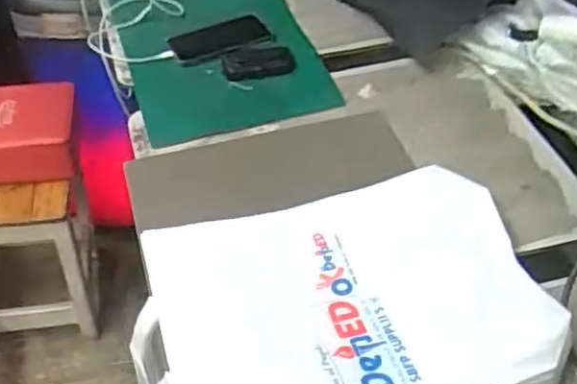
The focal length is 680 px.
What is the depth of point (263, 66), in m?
1.054
